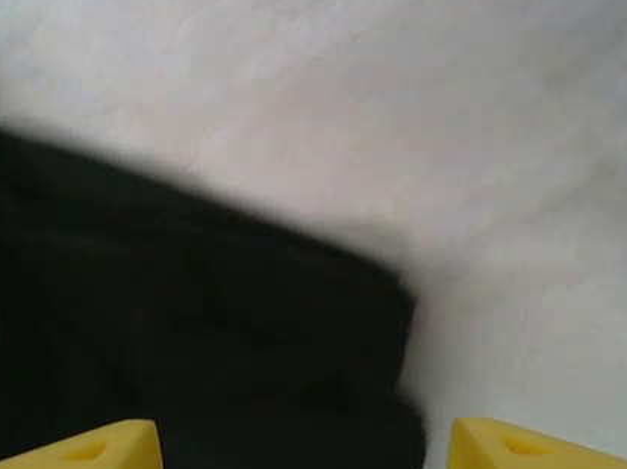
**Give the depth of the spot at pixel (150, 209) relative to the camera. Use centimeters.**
18.6 centimeters

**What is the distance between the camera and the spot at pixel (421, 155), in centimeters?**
14.7 centimeters

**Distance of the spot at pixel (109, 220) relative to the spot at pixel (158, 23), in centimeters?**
6.4 centimeters

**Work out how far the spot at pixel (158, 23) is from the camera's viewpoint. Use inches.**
7.3 inches

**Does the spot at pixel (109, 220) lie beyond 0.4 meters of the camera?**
Nope

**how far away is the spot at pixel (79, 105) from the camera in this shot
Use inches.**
8.0 inches

